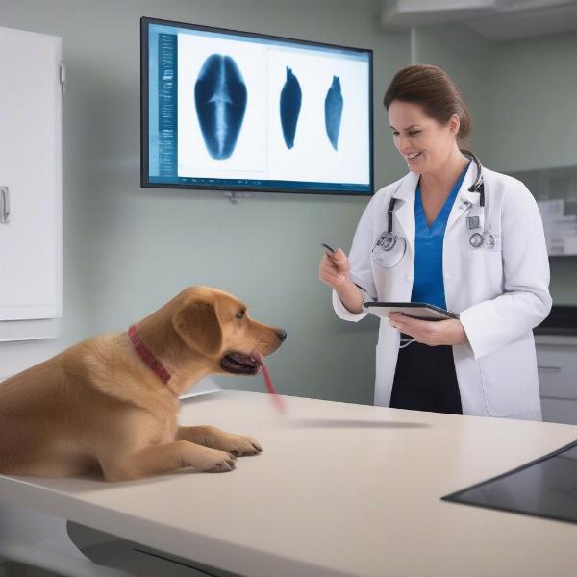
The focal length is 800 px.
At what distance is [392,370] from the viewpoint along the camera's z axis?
7.36 feet

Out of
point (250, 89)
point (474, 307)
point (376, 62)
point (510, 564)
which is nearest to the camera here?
point (510, 564)

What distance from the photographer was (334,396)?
368cm

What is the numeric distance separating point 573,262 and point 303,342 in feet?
5.13

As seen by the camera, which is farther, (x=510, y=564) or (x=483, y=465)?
(x=483, y=465)

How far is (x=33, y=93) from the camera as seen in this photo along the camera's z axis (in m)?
2.57

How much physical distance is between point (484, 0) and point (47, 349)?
2388mm

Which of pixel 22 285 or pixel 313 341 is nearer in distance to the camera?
pixel 22 285

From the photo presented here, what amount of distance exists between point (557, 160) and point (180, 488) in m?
3.50

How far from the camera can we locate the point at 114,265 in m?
2.92

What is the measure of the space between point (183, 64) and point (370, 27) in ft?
4.15

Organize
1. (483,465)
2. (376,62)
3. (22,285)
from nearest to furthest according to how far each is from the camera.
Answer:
(483,465) < (22,285) < (376,62)

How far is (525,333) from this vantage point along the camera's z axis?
2176mm

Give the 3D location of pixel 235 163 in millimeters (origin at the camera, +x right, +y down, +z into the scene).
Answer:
(-203, -478, 3043)

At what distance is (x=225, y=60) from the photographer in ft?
9.77

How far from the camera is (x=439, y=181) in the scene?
7.63 ft

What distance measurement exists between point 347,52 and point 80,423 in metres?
2.42

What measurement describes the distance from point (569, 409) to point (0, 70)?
2648 millimetres

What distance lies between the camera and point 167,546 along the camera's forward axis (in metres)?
1.03

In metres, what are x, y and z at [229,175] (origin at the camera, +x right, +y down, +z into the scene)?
(-0.22, -0.43, 3.03)

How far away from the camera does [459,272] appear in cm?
218

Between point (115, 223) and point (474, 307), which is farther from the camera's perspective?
point (115, 223)

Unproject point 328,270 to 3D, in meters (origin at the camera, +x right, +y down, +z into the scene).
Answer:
(0.11, -0.05, 2.20)
